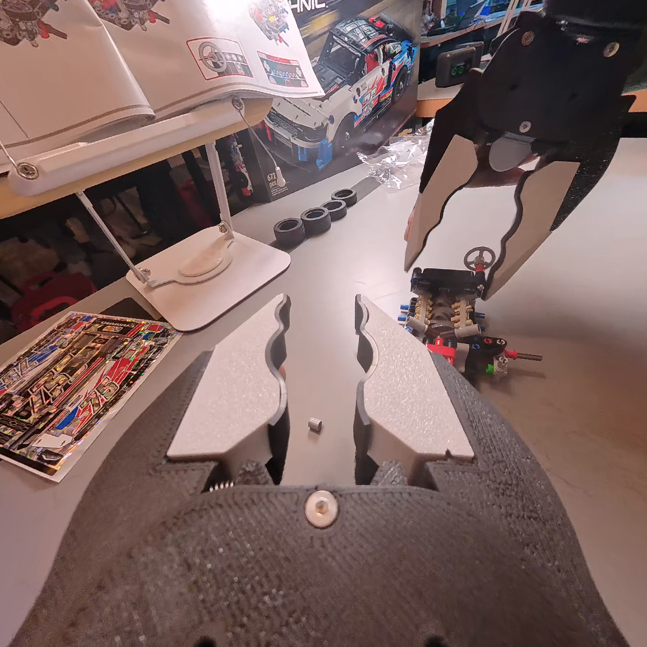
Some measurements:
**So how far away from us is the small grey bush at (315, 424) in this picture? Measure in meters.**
From the viewpoint of this photo, the small grey bush at (315, 424) is 0.195 meters away.

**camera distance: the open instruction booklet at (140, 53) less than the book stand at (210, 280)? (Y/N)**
Y

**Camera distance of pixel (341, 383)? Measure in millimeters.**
The distance between the lens and pixel (341, 383) is 222 millimeters.

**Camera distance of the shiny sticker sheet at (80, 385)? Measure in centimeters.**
The shiny sticker sheet at (80, 385) sits 26.9 centimeters from the camera.

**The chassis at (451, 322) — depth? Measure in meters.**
In camera coordinates, the chassis at (451, 322) has a depth of 0.212 meters.

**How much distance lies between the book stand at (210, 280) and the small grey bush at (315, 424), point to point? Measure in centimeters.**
Going straight from the book stand at (210, 280) to the small grey bush at (315, 424) covers 25.1 centimeters.

